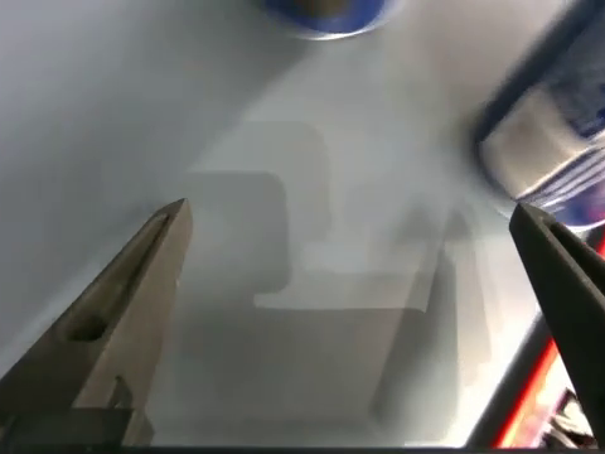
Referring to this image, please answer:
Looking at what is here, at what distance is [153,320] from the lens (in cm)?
9.8

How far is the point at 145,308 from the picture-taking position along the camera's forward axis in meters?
0.094

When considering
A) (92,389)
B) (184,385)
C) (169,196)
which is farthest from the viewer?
(169,196)

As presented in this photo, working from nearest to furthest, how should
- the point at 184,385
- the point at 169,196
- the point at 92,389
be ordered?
1. the point at 92,389
2. the point at 184,385
3. the point at 169,196

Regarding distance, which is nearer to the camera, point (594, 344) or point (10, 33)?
point (594, 344)

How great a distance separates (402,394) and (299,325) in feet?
0.127

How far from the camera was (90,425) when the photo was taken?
0.212 ft

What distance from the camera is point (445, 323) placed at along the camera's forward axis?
134mm

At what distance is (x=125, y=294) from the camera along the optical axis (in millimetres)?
91

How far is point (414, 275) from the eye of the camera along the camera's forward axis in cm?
14.0

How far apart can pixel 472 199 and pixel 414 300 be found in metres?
0.045

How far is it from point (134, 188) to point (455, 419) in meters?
0.133

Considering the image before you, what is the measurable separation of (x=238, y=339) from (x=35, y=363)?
6.6 cm

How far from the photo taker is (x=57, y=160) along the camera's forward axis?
15.4 cm

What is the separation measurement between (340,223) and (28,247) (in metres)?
0.106

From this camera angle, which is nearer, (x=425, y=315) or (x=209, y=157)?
(x=425, y=315)

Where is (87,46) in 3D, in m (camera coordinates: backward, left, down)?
(-0.171, 0.086, -0.073)

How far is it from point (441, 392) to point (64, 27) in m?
0.200

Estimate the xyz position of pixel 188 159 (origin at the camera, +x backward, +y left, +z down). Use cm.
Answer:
(-15.5, 4.2, -2.5)

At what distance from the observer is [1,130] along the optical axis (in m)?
0.158

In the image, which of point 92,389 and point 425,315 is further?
point 425,315

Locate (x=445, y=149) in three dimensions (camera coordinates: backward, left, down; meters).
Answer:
(-0.156, -0.055, -0.030)

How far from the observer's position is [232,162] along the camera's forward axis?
15.4cm
